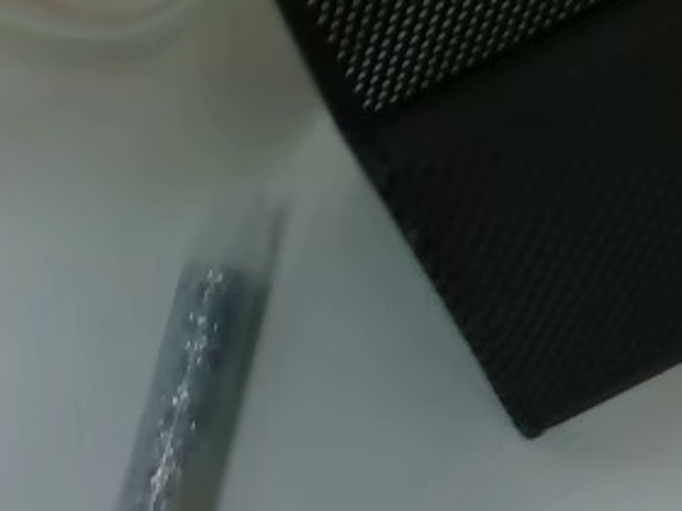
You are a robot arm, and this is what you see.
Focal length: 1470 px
distance between the point at (x=315, y=487) and the point at (x=76, y=142) (inches) = 3.7
depth to the point at (x=315, y=487) (inches) = 10.2
distance camera to the point at (x=247, y=64) (inches) = 11.9
measured depth of the point at (x=517, y=110) (inches) = 6.4
true distance the point at (x=517, y=110) to the point at (x=437, y=504) (inches) = 4.1
